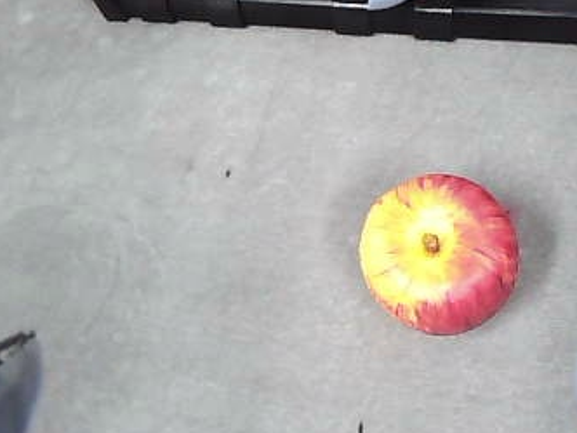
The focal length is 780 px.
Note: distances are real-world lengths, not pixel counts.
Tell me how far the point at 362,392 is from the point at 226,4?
0.253 m

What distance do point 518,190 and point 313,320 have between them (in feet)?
0.416

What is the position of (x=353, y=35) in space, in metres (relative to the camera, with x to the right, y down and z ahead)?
(0.040, -0.111, 0.476)

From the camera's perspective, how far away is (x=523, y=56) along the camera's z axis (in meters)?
0.440

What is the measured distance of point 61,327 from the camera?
432mm

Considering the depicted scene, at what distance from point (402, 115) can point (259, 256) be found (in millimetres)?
114

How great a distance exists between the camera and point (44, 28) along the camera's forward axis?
0.540 m

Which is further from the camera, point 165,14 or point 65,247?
point 165,14

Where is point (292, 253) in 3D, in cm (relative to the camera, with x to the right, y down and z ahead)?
(0.2, 2.0, 42.0)

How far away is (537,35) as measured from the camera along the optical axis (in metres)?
0.438

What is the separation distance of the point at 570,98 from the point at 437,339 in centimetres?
15.5

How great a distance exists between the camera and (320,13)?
471 millimetres

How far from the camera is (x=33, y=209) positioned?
47.1 centimetres

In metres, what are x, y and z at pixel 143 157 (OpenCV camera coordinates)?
(-0.086, -0.035, 0.471)

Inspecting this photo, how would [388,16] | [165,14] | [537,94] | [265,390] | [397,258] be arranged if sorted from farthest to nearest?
[165,14]
[388,16]
[537,94]
[265,390]
[397,258]

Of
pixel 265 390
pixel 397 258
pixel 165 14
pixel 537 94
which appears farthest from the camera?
pixel 165 14

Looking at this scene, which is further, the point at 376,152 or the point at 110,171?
the point at 110,171

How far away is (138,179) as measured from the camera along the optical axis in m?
0.464

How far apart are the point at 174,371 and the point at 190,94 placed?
173 millimetres

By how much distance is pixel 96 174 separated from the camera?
472 millimetres

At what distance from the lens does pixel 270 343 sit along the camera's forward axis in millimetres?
400

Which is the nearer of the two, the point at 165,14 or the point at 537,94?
the point at 537,94

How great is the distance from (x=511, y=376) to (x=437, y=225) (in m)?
0.085
